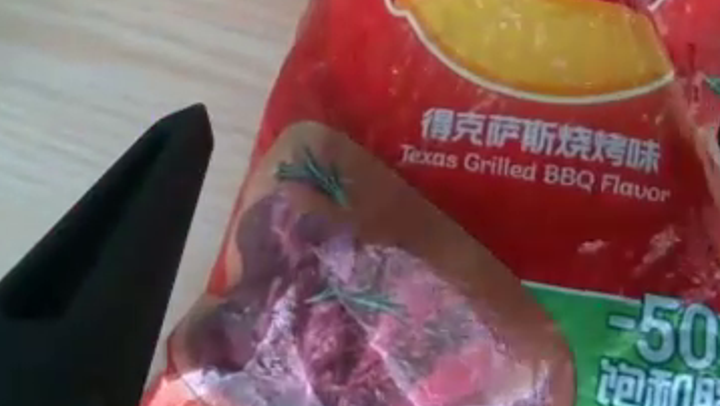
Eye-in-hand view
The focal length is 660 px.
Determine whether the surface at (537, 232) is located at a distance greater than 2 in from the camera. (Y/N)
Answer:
Y
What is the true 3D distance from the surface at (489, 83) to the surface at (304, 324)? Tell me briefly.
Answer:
Straight line: 2.3 in.
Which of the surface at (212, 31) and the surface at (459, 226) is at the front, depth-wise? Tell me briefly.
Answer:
The surface at (459, 226) is closest.
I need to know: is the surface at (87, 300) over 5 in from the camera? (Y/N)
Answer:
N
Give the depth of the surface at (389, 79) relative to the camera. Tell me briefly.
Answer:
It's roughly 5.3 in from the lens.
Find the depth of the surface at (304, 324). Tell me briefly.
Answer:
4.9 in.
